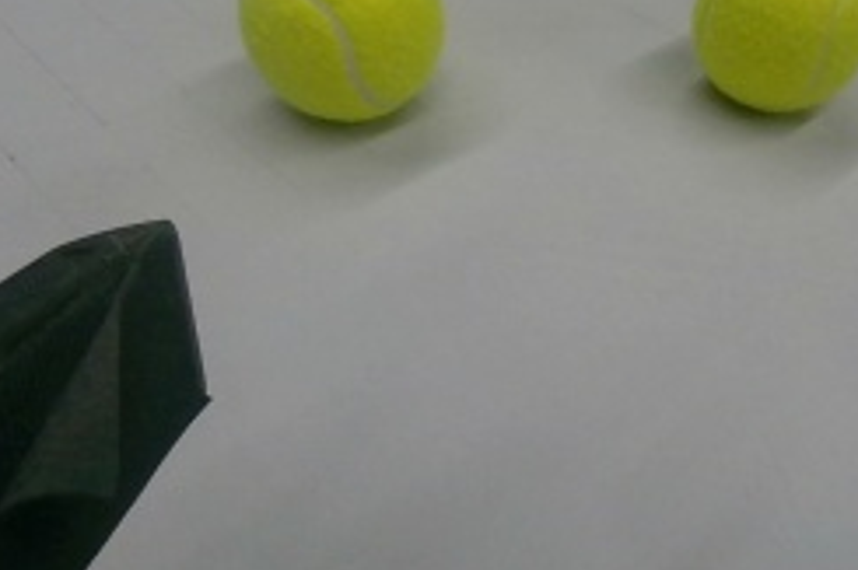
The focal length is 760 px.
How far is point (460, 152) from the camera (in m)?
0.27
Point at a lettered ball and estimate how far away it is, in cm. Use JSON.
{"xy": [789, 15], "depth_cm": 25.6}
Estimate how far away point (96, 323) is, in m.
0.07
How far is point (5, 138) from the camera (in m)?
0.25
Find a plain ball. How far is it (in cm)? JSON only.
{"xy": [341, 15], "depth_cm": 22.8}
